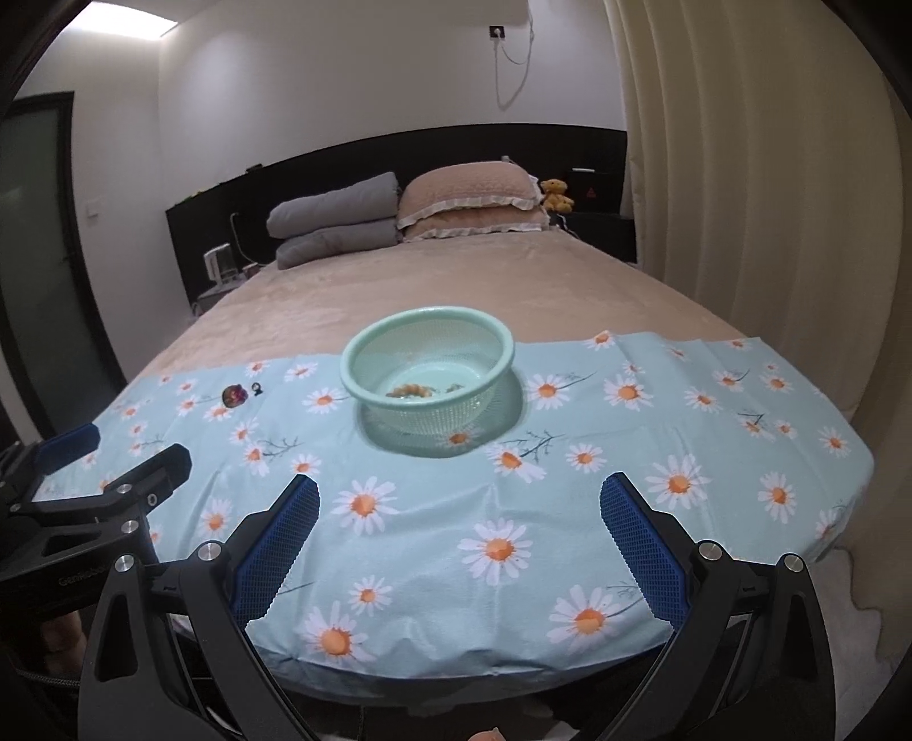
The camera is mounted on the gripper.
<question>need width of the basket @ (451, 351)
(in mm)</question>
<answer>about 190mm</answer>
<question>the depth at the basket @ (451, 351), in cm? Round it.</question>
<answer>about 52cm</answer>
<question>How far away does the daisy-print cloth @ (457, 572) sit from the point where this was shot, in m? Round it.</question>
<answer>about 0.26m</answer>
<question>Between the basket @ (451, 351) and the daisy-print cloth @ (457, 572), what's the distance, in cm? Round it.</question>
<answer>about 33cm</answer>
